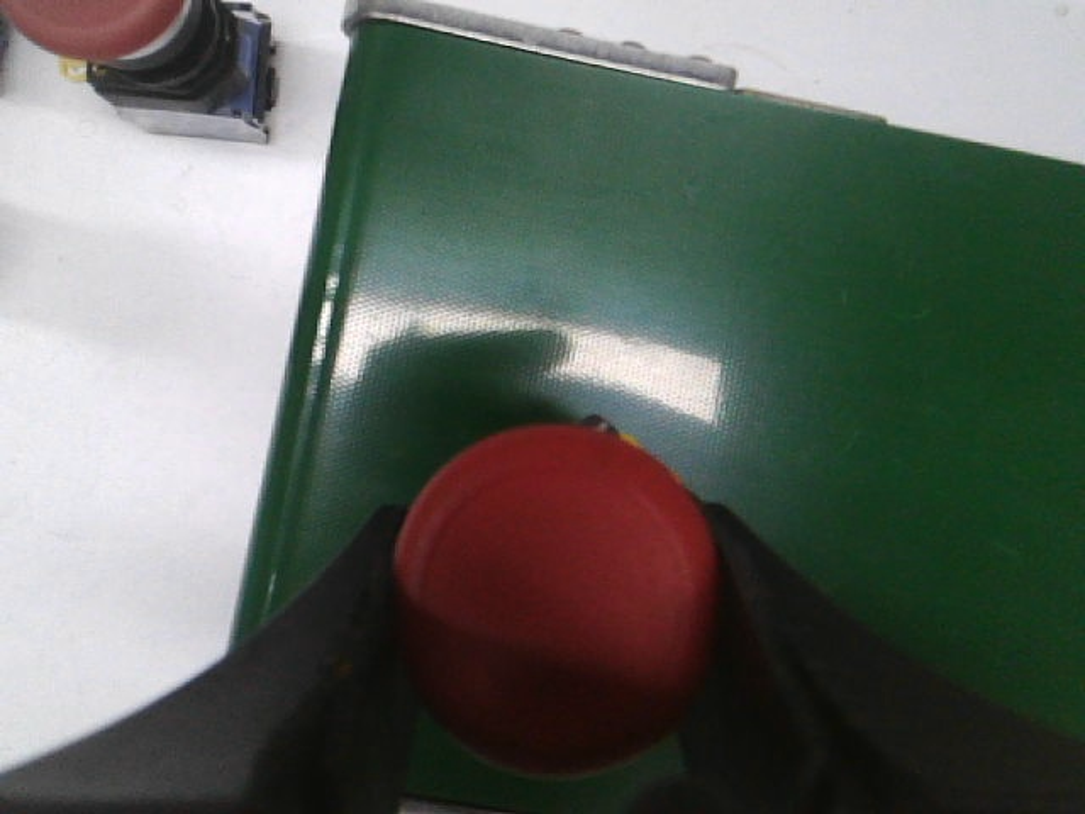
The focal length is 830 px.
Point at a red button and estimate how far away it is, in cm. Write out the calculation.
Pixel: (555, 555)
Edge pixels: (556, 426), (556, 772)
Apparent span = 772 - 426 = 346 px
Actual span ~ 3.9 cm
Distance = focal length * actual span / apparent span = 830 * 3.9 / 346 = 9.4 cm
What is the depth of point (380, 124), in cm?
16.6
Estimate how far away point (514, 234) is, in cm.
16.8
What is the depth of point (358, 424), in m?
0.166
